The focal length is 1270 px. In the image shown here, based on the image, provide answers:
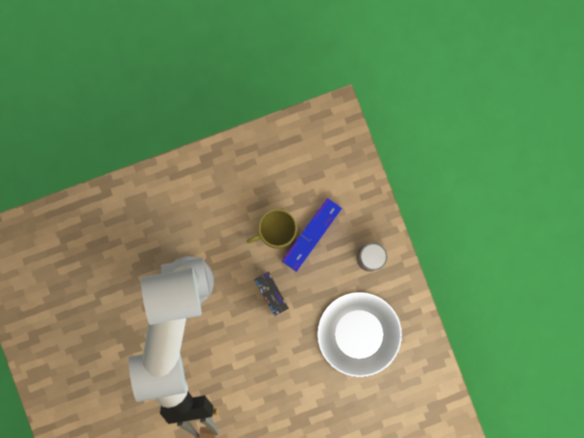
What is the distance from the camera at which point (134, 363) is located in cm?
254.3

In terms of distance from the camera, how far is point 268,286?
2.964m

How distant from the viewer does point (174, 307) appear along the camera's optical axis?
2.403 m

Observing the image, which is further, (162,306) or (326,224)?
(326,224)

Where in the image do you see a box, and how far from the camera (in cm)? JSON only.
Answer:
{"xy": [271, 294], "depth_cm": 296.3}

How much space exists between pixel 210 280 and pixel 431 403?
2.039 feet

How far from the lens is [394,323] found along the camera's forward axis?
311.5cm

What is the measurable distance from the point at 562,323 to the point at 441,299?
39.7 centimetres

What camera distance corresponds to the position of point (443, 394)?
10.256 ft

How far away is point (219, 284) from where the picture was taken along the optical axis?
3.133m

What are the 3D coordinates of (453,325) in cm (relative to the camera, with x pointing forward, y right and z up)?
(406.7, 51.9, -34.0)

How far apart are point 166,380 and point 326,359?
684mm

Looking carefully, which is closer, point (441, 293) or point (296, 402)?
point (296, 402)

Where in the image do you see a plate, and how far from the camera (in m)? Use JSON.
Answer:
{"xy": [359, 334], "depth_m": 3.128}

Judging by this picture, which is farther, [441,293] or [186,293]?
[441,293]

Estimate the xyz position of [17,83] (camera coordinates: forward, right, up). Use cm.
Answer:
(409.1, -88.3, 43.6)

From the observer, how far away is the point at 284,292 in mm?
3135

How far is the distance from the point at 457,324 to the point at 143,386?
1.744m

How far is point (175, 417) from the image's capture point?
2.672m
